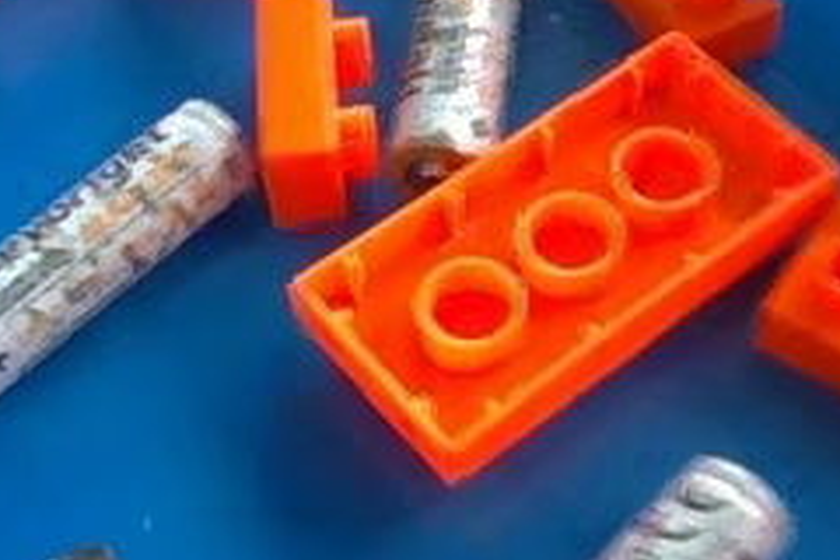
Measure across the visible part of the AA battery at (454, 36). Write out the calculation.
True size ≈ 1.4 cm
Endpoints: (413, 31), (513, 45)
Size in the image = sqrt((513 - 413)^2 + (45 - 31)^2) = 101 px
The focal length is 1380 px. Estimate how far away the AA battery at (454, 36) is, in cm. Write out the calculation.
Distance from the camera = focal length * true size / size in the image = 1380 * 1.4 / 101 = 19.1 cm
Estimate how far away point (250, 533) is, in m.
0.16
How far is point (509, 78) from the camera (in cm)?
19.3
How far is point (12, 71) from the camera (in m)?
0.19
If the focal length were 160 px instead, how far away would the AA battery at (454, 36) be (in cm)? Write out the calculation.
Distance from the camera = focal length * true size / size in the image = 160 * 1.4 / 101 = 2.2 cm
